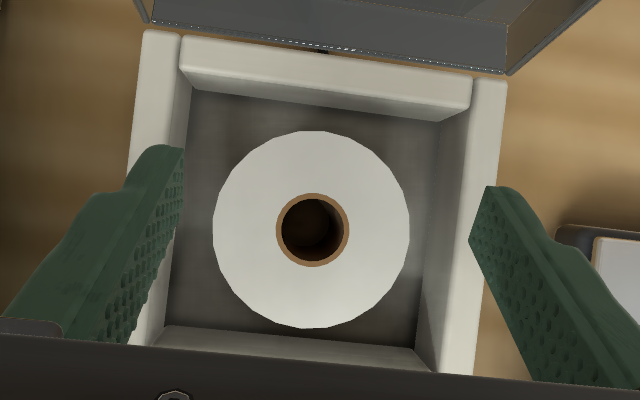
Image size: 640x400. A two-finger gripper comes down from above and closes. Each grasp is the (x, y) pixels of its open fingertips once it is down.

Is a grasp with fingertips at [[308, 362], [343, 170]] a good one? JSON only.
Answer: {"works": false, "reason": "finger_hits_object"}

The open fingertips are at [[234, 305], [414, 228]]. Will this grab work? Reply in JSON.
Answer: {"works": true}

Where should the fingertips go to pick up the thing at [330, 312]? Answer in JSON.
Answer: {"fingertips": [[226, 159], [410, 226]]}

